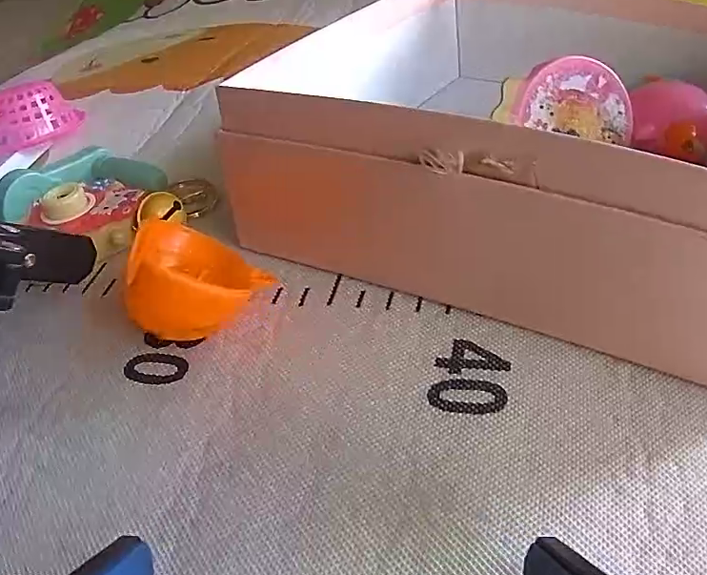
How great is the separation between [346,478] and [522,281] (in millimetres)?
80

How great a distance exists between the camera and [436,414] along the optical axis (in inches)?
7.86

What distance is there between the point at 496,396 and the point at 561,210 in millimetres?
57

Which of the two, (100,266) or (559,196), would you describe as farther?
(100,266)

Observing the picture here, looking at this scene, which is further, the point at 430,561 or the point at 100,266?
the point at 100,266

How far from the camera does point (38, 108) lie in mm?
381

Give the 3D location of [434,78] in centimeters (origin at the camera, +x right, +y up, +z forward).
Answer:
(4.5, 11.5, 37.6)

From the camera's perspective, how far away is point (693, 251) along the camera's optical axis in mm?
174

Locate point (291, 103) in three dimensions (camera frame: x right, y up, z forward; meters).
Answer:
(-0.020, 0.060, 0.225)

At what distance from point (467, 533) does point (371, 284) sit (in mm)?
107

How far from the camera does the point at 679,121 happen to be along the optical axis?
27.9 centimetres

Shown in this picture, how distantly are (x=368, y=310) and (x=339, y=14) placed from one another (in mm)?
414

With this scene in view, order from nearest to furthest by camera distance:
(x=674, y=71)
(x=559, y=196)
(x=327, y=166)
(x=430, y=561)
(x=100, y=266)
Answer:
1. (x=430, y=561)
2. (x=559, y=196)
3. (x=327, y=166)
4. (x=100, y=266)
5. (x=674, y=71)

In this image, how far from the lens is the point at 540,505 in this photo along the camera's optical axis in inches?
6.71

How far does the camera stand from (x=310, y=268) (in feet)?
0.862

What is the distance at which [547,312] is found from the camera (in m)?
0.214

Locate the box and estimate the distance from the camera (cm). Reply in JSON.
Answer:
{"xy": [517, 221], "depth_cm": 20.2}

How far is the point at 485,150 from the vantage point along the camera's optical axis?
0.640ft
